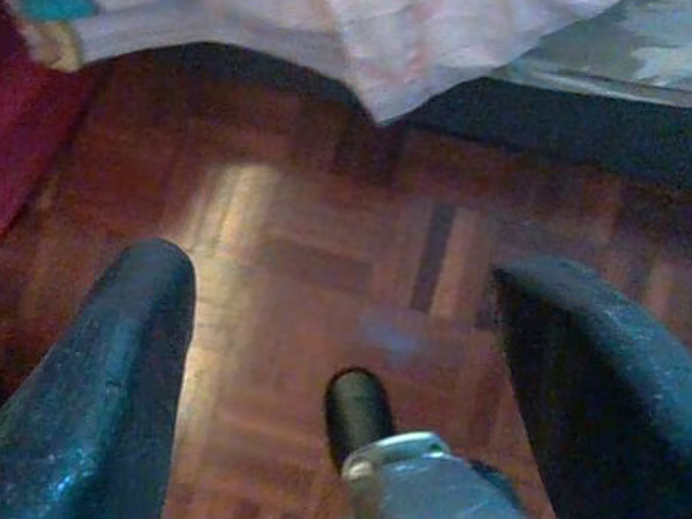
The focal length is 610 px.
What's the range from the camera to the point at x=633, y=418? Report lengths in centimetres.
6.6 cm
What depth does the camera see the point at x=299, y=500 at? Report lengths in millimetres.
664 mm
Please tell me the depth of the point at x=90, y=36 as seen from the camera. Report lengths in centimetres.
39.7 cm
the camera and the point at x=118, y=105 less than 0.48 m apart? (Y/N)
N
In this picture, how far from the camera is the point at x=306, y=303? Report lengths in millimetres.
671 mm
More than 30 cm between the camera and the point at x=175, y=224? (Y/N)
Y
